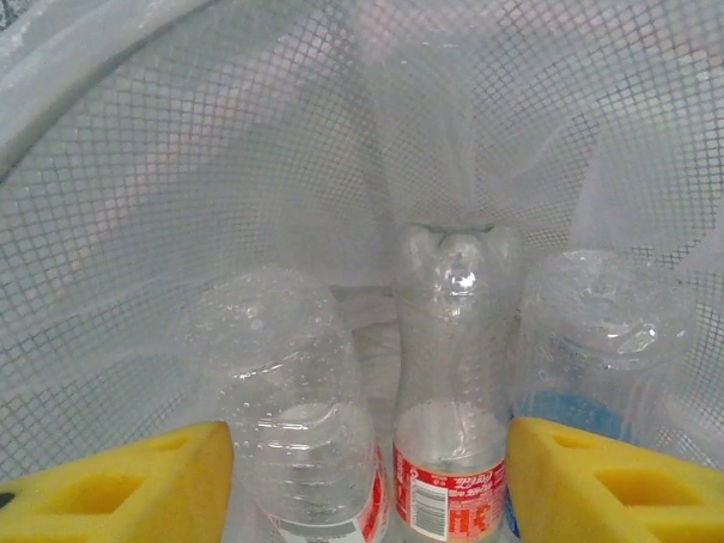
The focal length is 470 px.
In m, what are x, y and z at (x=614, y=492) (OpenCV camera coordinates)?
(0.038, 0.033, 0.070)

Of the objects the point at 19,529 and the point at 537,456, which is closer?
the point at 19,529

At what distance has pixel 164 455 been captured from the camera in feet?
0.244

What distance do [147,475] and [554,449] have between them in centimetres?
6.3

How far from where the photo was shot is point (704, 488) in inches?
2.48

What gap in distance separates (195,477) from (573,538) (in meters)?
0.057

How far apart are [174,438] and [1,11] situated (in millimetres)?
237

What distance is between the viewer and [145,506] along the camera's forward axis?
61 mm

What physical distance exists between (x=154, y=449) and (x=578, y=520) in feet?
0.215

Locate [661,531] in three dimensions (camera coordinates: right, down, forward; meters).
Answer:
(0.036, 0.031, 0.056)

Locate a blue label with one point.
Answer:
(572, 413)

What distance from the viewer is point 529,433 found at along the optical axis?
8.1 centimetres

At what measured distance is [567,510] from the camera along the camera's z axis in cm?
6.7

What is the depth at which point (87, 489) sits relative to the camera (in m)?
0.070

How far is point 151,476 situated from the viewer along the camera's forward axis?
0.223 ft

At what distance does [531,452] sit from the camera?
0.080 m

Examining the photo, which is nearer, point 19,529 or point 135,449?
point 19,529
